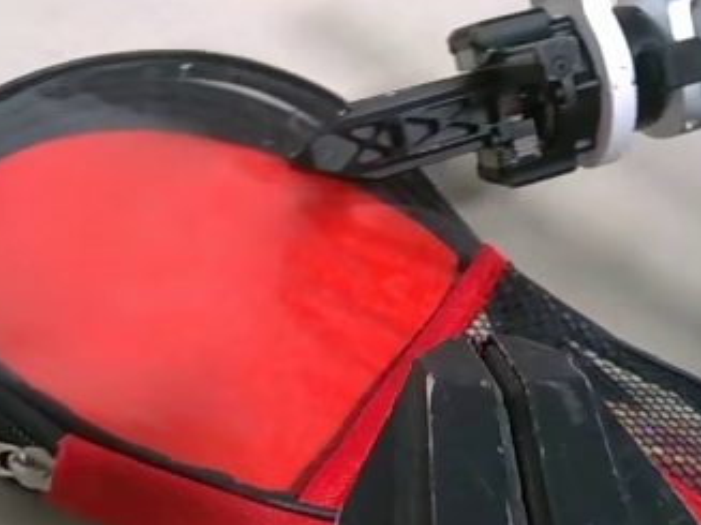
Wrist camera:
Prompt: Find the distance between the surface at (419, 230) and the camera. Tell me briefly.
Response: The depth is 29.9 centimetres.

Prompt: From this vantage point, how far off is the surface at (296, 155)? Tell me briefly.
Response: The camera is 30.4 centimetres from the surface at (296, 155).

Prompt: Pick the nearer of the surface at (506, 429) and the surface at (155, 193). Tell me briefly.
Response: That's the surface at (506, 429).

Prompt: Say how far the surface at (296, 341) is from the surface at (419, 230). Tell me briefly.
Response: Roughly 7.2 centimetres in a straight line.

Prompt: What's the distance to the surface at (547, 46) from the camera position? Tell me briefly.
Response: The surface at (547, 46) sits about 28.1 centimetres away.

Prompt: Guess how far the surface at (112, 58) is from the lens. Tell me briefly.
Response: The surface at (112, 58) sits about 29.4 centimetres away.

Prompt: Can you tell how far the surface at (296, 341) is from the camera? Tell me briefly.
Response: Somewhere near 25.1 centimetres.

